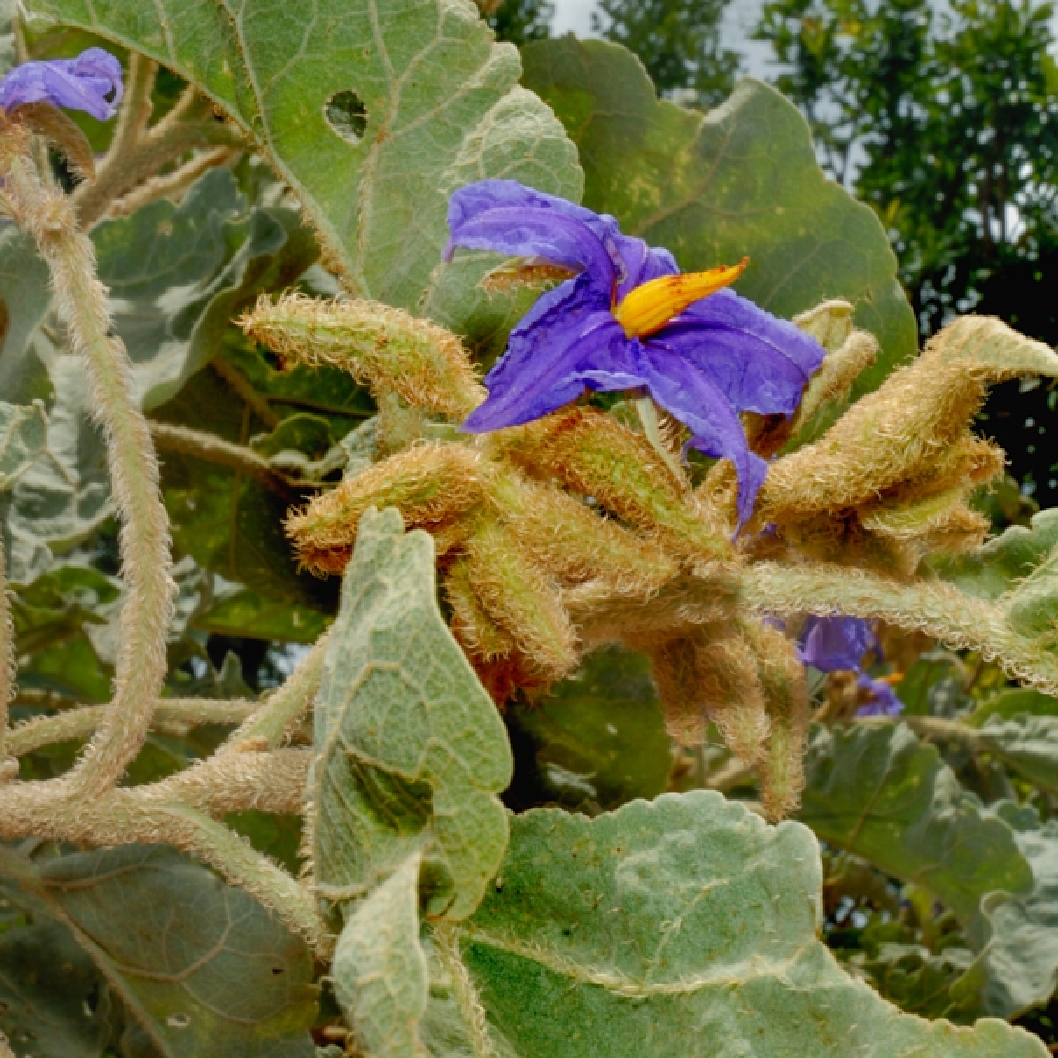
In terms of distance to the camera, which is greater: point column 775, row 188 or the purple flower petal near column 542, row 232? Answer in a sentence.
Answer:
Between the purple flower petal near column 542, row 232 and point column 775, row 188, the one that lies farther from the camera is point column 775, row 188.
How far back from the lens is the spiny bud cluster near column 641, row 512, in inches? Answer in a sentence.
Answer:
From where the picture was taken, the spiny bud cluster near column 641, row 512 is about 8.0 in away.
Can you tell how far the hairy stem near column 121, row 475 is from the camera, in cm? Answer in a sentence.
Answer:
The range from the camera to the hairy stem near column 121, row 475 is 20.5 cm.
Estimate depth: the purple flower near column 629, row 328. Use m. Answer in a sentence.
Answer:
Along the camera's viewing axis, the purple flower near column 629, row 328 is 0.215 m out.
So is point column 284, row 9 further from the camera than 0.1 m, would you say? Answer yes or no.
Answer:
Yes.
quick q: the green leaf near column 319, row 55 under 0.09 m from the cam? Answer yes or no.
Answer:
No.
